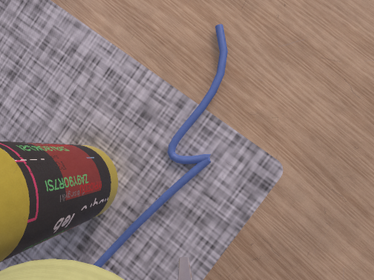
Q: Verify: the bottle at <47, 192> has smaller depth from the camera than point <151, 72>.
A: yes
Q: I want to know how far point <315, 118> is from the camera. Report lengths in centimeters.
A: 23.0 cm
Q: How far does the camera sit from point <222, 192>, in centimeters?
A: 23.9 cm
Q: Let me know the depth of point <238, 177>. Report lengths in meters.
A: 0.237 m
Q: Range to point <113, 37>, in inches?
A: 10.3 in
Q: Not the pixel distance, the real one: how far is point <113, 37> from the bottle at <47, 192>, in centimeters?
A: 16.4 cm
